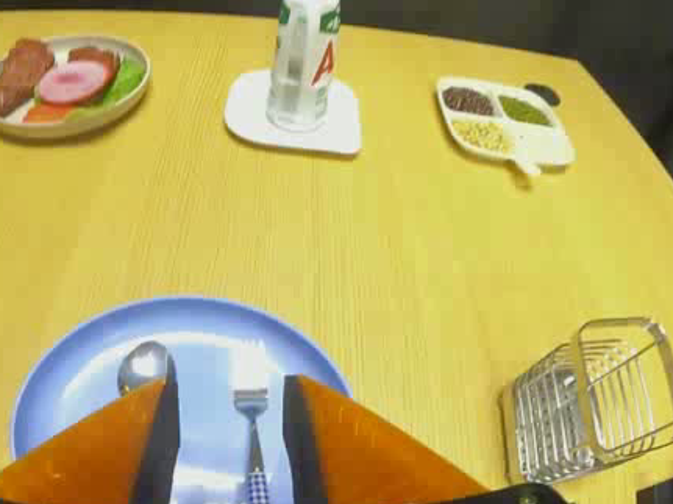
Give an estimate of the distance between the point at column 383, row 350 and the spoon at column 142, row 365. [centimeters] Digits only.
15.8
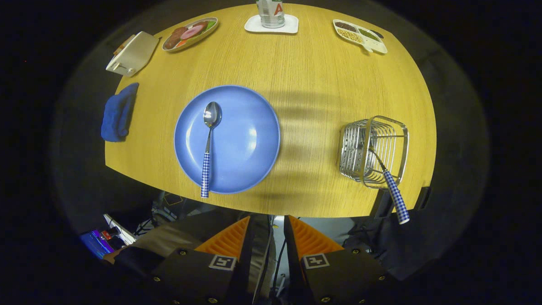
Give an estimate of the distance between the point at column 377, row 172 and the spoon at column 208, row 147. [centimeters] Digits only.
33.1
